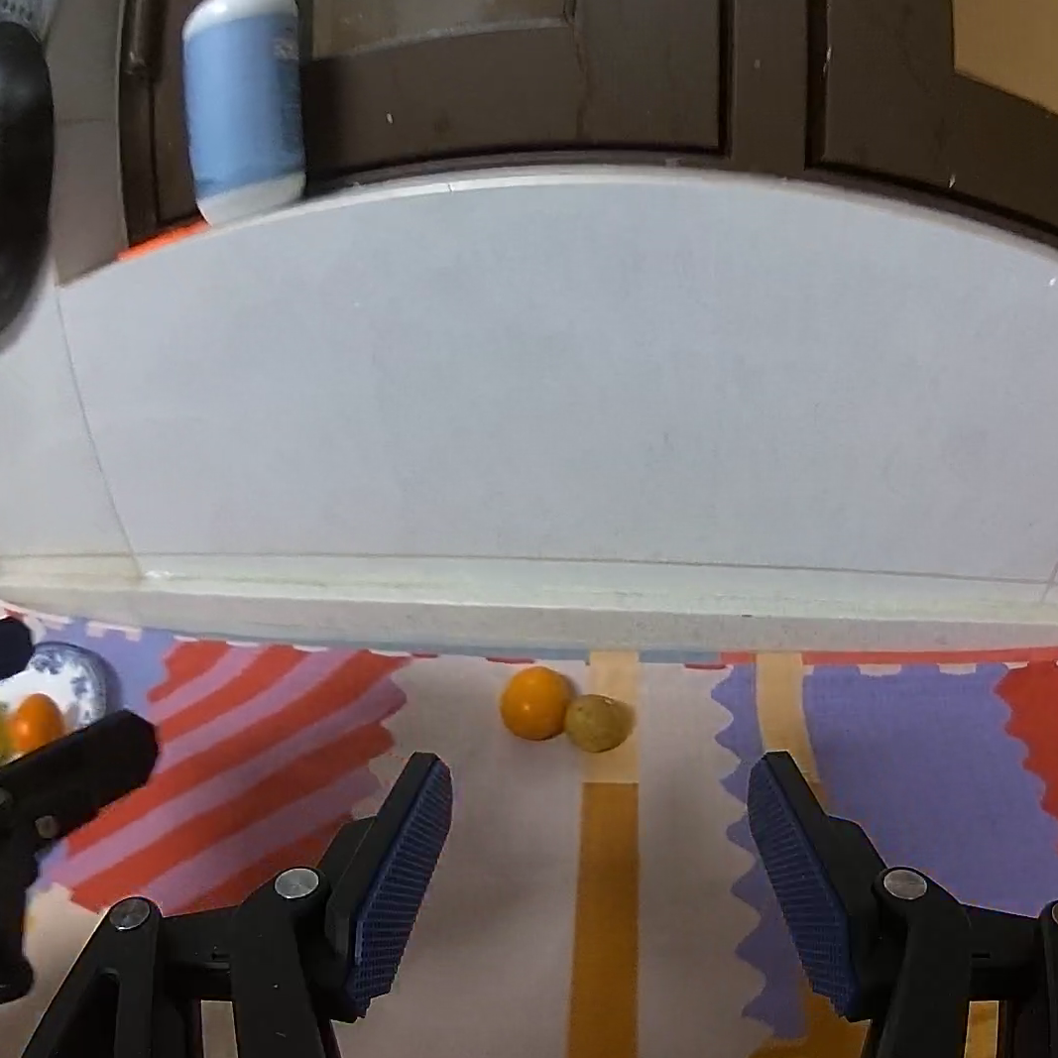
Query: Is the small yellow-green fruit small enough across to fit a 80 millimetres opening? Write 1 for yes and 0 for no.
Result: 1
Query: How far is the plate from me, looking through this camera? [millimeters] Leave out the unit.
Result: 297
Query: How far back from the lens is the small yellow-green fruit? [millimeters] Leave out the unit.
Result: 278
